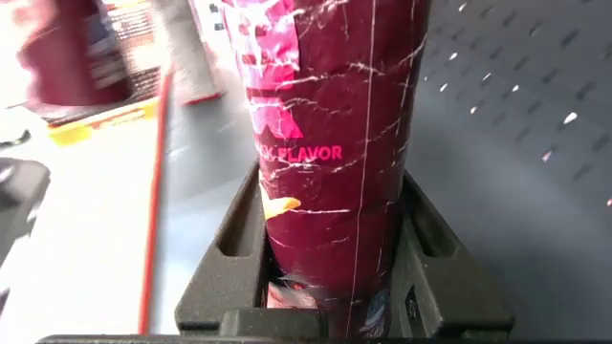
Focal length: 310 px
(1) How far back from the lens is the surface at column 556, row 230 in m?
Solution: 0.209 m
(2) The surface at column 560, row 166 vs the surface at column 482, row 81: is the first one farther from the camera?
Solution: no
(3) Please verify whether the lens is less than 0.96 m from the surface at column 27, row 166.
Solution: yes
